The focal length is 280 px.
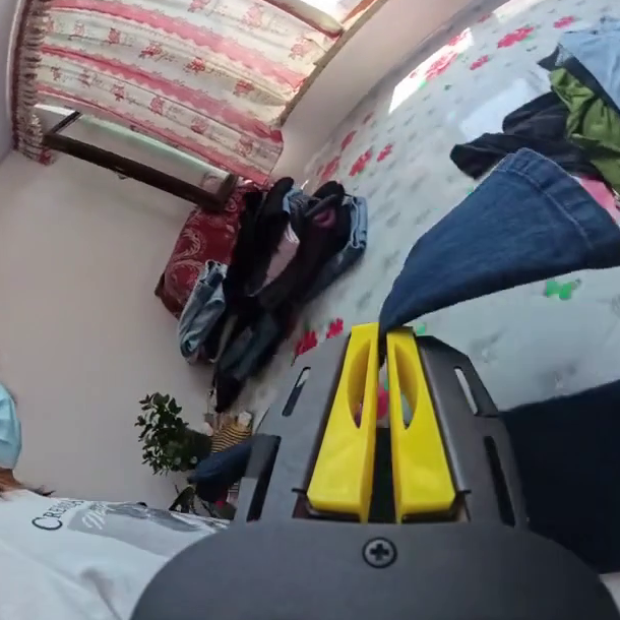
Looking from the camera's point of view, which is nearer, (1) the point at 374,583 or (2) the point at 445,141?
(1) the point at 374,583

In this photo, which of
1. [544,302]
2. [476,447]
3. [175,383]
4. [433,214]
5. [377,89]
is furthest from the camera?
[175,383]

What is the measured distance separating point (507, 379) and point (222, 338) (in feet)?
2.874

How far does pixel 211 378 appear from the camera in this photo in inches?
64.81

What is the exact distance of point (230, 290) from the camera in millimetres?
850

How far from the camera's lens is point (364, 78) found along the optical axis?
1.171 meters

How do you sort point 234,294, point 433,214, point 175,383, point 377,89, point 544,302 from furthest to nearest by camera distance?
point 175,383
point 377,89
point 234,294
point 433,214
point 544,302

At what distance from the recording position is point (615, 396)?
0.153 m

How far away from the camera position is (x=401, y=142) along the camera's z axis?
749 mm

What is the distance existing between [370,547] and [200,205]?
5.619 feet

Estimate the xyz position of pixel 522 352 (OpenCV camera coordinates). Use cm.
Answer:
(24.1, 4.6, 26.2)

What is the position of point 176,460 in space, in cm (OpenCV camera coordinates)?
(-55.7, 57.4, 99.3)

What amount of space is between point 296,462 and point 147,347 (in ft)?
5.831

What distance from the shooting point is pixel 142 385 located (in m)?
1.467

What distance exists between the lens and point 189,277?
1.409 metres

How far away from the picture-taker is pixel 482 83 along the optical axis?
1.704 ft

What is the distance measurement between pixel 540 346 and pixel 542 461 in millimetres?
129

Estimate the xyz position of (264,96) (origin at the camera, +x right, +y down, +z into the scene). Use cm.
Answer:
(-28.3, -109.2, 125.8)

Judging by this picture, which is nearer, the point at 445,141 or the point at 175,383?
the point at 445,141

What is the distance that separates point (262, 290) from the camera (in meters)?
0.814

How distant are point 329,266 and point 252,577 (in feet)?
2.394

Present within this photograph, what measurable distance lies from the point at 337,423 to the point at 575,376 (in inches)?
11.24

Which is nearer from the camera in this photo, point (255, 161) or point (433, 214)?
point (433, 214)
